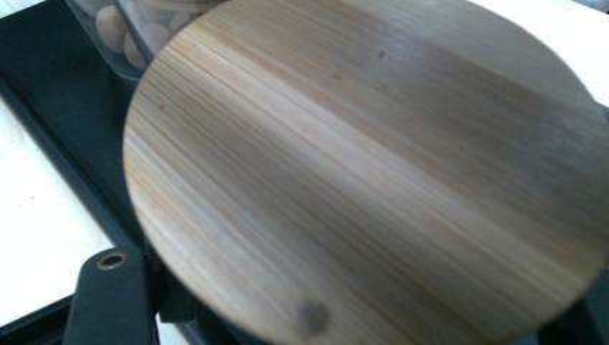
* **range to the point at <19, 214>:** 13.8 centimetres
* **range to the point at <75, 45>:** 18.5 centimetres
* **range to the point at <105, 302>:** 6.1 centimetres
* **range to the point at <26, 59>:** 17.8 centimetres
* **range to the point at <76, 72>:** 17.3 centimetres
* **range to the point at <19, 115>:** 15.2 centimetres
